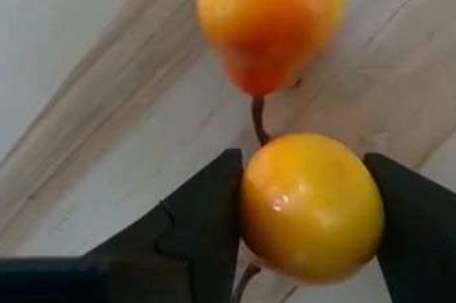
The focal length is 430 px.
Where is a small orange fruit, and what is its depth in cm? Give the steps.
Pixel: (310, 202)
Opposite edges: (306, 284), (318, 134)
Size in the image = √((318 - 306)² + (284 - 134)²) = 150 px
True size ≈ 2.6 cm
Depth = focal length × true size / size in the image = 430 × 2.6 / 150 = 7.5 cm
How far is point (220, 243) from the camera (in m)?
0.076
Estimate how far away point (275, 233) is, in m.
0.071
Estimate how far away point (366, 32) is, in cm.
10.6
